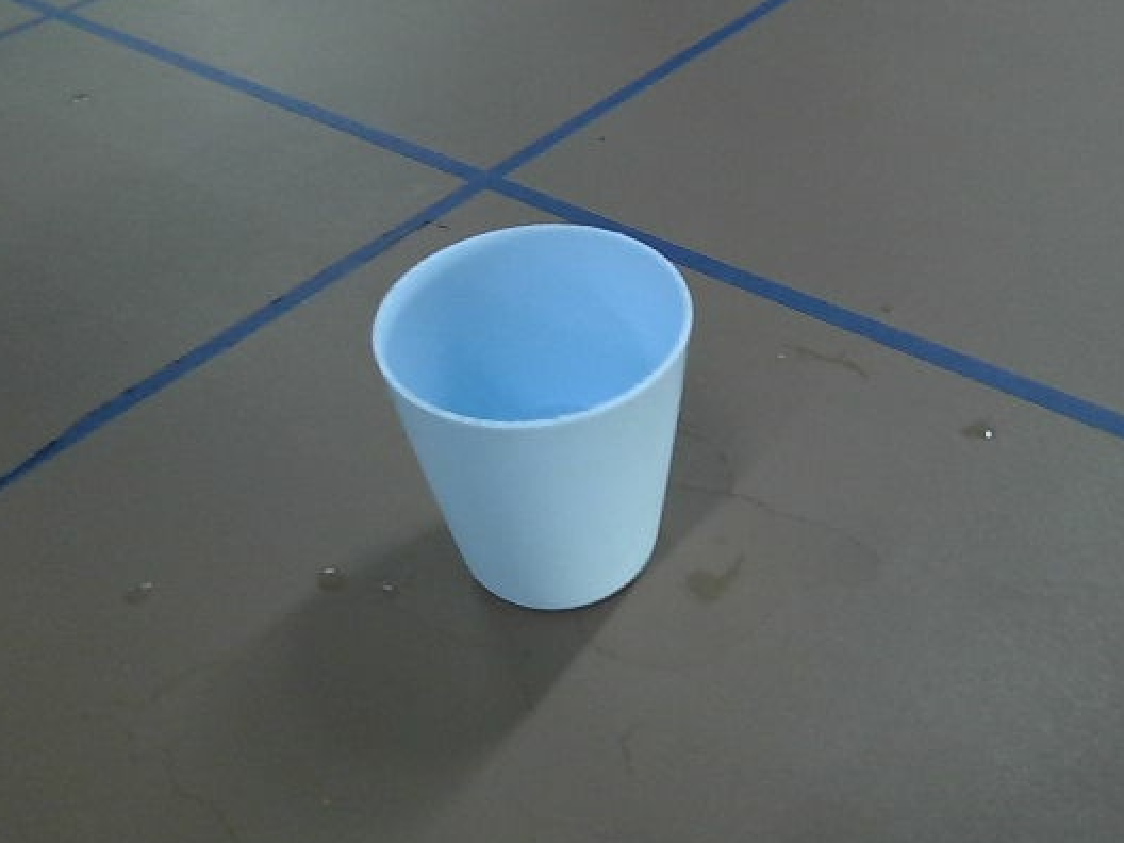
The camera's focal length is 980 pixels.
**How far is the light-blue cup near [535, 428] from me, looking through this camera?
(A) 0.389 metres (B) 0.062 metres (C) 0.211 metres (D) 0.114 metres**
C

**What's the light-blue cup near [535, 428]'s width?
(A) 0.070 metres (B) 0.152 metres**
A

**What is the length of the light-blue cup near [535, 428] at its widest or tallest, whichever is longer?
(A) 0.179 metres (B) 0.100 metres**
B

